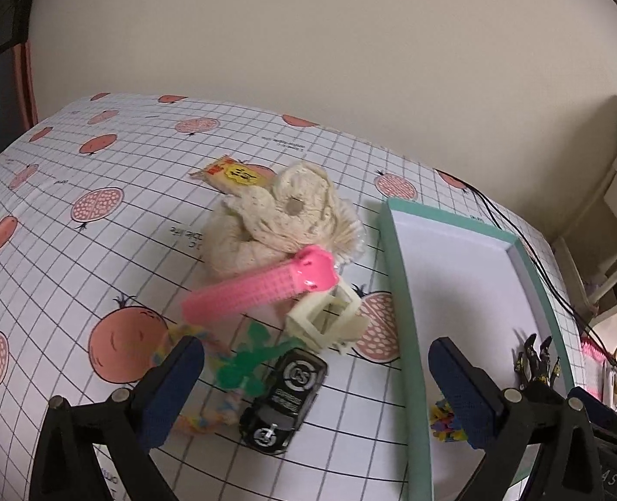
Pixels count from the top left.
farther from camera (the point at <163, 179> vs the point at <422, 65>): The point at <422, 65>.
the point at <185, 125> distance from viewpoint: 36.5 cm.
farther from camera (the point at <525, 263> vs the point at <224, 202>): The point at <525, 263>.
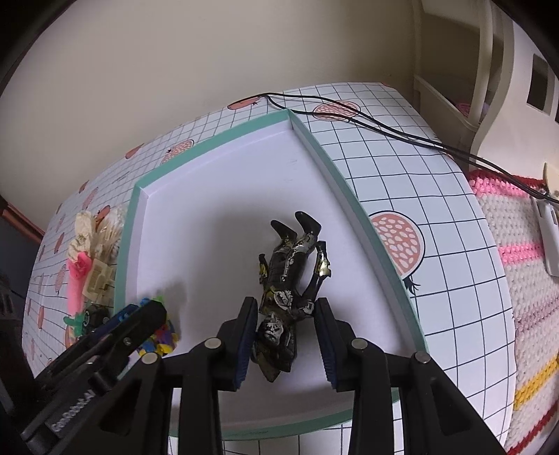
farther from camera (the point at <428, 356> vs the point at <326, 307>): The point at <326, 307>.
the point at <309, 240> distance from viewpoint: 13.9 cm.
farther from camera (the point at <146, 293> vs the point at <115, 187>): The point at <115, 187>.
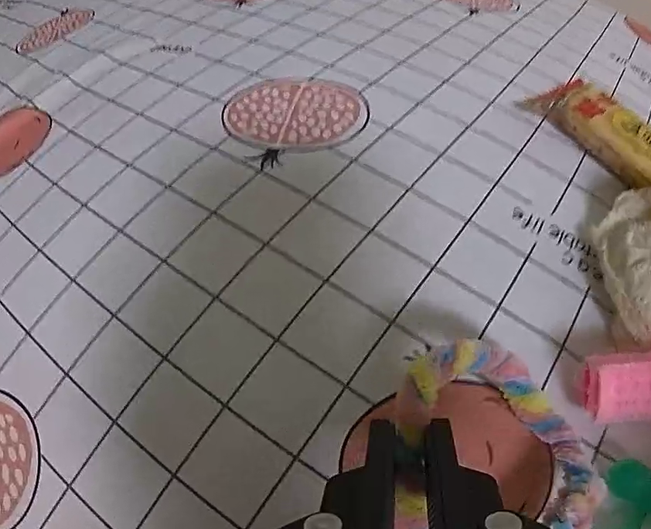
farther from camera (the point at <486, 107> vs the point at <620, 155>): The point at <486, 107>.
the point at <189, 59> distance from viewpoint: 26.3 cm.
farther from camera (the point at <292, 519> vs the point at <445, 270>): The point at <445, 270>.
